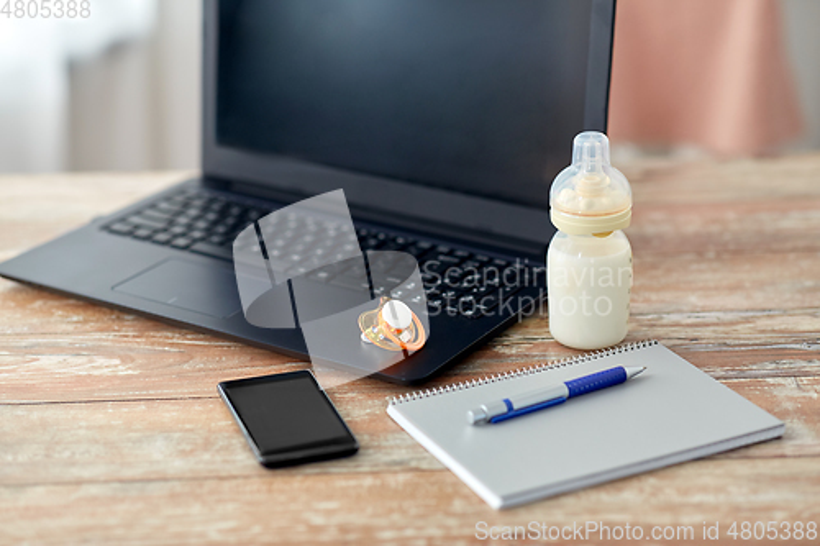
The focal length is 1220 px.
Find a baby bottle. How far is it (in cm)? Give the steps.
Location: (589, 248)
Edges: (587, 348), (591, 131)
Apparent size = sqrt((591 - 587)^2 + (348 - 131)^2) = 217 px
Real size: about 13.4 cm
Depth = focal length * real size / apparent size = 1220 * 13.4 / 217 = 75.3 cm
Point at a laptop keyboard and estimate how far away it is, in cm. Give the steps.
Location: (232, 217)
Edges: (107, 223), (533, 282)
Apparent size = sqrt((533 - 107)^2 + (282 - 223)^2) = 430 px
Real size: about 31.4 cm
Depth = focal length * real size / apparent size = 1220 * 31.4 / 430 = 89.1 cm
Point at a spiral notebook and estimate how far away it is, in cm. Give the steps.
Location: (581, 423)
Edges: (417, 440), (778, 420)
Apparent size = sqrt((778 - 417)^2 + (440 - 420)^2) = 362 px
Real size: about 20.0 cm
Depth = focal length * real size / apparent size = 1220 * 20.0 / 362 = 67.4 cm
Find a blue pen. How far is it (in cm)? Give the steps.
Location: (550, 395)
Edges: (468, 420), (645, 368)
Apparent size = sqrt((645 - 468)^2 + (420 - 368)^2) = 184 px
Real size: about 10.5 cm
Depth = focal length * real size / apparent size = 1220 * 10.5 / 184 = 69.6 cm
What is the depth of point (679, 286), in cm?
88.1
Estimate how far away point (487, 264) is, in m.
0.840
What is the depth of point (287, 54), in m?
0.966
